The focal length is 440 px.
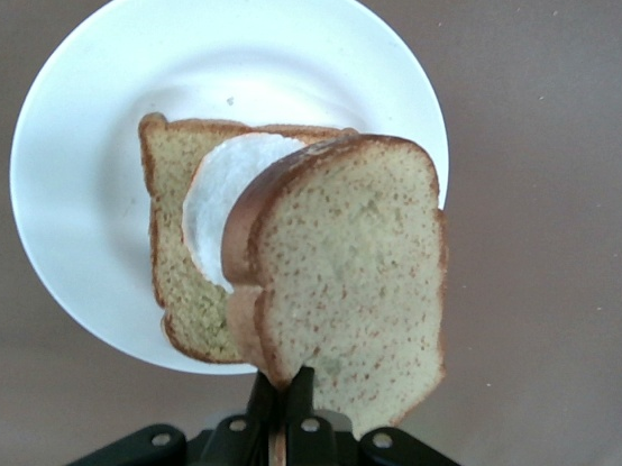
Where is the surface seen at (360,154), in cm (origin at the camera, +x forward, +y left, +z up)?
(15.6, -1.8, 2.8)

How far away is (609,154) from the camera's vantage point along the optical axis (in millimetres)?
323

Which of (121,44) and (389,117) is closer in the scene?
(121,44)

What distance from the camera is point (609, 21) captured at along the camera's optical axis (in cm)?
27.4

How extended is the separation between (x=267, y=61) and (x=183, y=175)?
7.1 centimetres

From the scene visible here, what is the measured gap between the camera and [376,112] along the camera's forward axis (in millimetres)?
240

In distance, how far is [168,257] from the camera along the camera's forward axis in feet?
0.752

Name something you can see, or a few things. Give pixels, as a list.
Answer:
- egg-topped slice (184, 268)

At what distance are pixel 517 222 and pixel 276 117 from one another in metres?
0.206

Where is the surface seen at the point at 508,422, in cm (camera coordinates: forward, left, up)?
(45.0, -20.7, -20.0)

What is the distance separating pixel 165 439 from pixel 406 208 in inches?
4.55

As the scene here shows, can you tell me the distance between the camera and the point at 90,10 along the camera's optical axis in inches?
7.90

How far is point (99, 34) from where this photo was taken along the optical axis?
0.178m

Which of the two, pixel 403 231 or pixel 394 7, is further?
pixel 394 7

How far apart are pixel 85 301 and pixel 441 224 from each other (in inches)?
7.37

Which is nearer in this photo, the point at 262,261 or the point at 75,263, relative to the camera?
the point at 262,261

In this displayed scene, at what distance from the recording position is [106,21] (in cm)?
17.6

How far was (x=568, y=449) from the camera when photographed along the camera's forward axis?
0.512 metres
